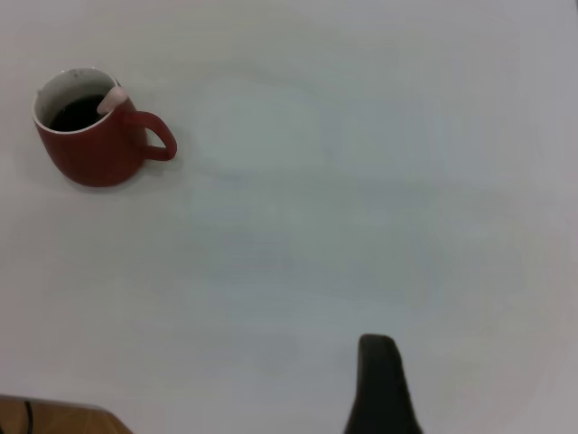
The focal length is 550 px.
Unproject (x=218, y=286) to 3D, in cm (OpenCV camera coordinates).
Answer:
(-6.2, 6.0, 51.3)

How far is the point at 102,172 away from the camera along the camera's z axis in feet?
1.789

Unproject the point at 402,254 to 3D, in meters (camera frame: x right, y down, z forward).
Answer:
(0.113, 0.032, 0.527)

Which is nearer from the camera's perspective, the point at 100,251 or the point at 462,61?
the point at 100,251

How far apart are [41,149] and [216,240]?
8.71 inches

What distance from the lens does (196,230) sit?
54.2cm

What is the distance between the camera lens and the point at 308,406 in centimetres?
46.0

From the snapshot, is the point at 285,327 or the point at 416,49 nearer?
the point at 285,327

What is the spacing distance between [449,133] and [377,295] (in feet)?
0.680

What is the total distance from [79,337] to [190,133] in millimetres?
240

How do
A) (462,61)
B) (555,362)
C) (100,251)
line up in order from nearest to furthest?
1. (555,362)
2. (100,251)
3. (462,61)

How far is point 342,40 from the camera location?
665 mm

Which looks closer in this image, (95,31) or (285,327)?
(285,327)

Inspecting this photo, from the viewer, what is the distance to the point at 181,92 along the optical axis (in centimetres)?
62.8

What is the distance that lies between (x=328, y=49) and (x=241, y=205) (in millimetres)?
236

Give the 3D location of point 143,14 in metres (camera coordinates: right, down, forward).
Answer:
(-0.176, -0.259, 0.691)

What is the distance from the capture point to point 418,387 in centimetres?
46.7

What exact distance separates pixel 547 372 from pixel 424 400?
0.361 ft

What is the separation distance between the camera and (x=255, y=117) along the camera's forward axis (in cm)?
61.0

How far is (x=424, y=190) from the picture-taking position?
1.843ft

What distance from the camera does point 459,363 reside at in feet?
1.562

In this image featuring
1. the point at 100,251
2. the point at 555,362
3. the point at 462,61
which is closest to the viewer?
the point at 555,362

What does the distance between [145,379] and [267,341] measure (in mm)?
109
